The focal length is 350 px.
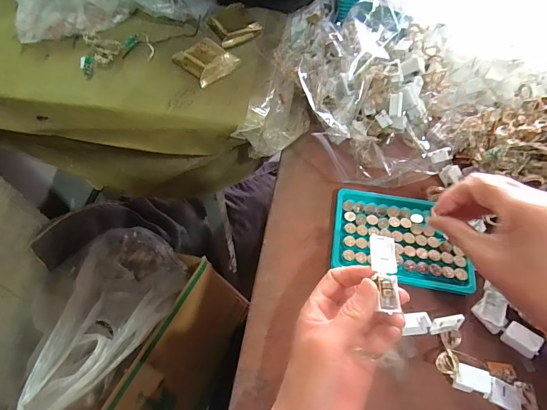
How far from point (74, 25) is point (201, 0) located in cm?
19.2

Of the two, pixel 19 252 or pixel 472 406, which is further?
pixel 19 252

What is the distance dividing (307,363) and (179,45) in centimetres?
44.4

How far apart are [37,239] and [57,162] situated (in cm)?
18.8

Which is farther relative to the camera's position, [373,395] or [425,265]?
[425,265]

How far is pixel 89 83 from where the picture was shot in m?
0.446

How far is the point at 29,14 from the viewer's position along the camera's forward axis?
491 millimetres

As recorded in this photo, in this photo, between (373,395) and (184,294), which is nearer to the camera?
(373,395)

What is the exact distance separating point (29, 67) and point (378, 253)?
1.690ft

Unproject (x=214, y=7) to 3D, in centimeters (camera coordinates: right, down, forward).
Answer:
(-8.7, -29.1, 50.8)

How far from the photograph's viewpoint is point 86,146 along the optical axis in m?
0.497

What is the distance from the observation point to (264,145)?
1.388 feet

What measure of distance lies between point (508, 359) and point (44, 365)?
19.09 inches

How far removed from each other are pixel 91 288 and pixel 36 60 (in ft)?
1.145

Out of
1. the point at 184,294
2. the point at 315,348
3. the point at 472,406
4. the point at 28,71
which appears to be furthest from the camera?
the point at 184,294

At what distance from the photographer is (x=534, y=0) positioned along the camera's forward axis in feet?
2.146

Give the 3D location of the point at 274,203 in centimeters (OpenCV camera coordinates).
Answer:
(0.1, -0.2, 39.0)

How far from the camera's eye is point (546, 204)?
9.11 inches

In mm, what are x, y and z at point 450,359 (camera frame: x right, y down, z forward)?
(146, 129, 294)

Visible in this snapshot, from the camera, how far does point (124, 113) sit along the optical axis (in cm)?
40.3

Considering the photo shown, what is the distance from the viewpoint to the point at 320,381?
0.234 m

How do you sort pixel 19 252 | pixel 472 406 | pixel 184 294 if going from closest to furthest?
1. pixel 472 406
2. pixel 184 294
3. pixel 19 252

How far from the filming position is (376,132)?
41.9 centimetres
